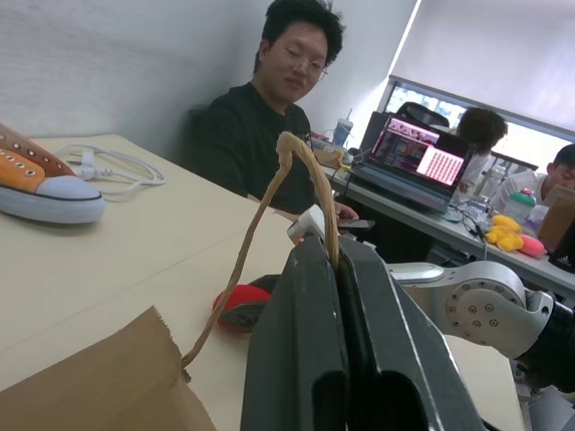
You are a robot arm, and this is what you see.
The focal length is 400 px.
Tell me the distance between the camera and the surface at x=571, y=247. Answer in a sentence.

The camera is separated from the surface at x=571, y=247 by 43.3 inches.

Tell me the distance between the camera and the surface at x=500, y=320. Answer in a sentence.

The camera is separated from the surface at x=500, y=320 by 11.9 inches.

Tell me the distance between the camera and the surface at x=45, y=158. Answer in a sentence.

The camera is separated from the surface at x=45, y=158 by 19.0 inches.

